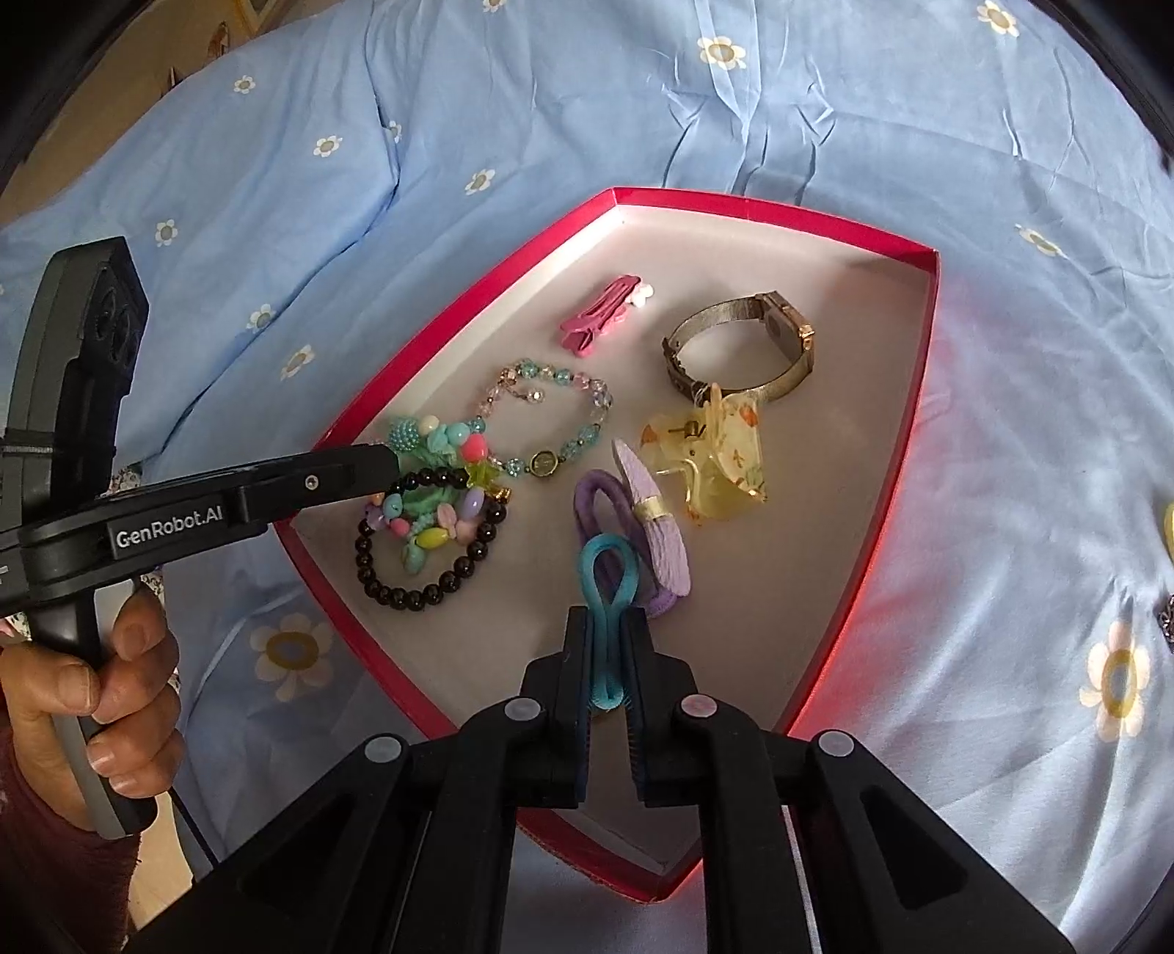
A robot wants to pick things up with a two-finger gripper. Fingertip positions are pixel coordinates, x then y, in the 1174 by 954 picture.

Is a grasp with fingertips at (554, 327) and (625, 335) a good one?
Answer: Yes

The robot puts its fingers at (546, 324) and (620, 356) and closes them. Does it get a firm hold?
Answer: Yes

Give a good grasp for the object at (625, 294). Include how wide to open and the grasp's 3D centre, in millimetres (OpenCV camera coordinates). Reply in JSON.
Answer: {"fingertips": [[554, 356], [650, 277]], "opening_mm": 72, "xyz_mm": [5, -94, 208]}

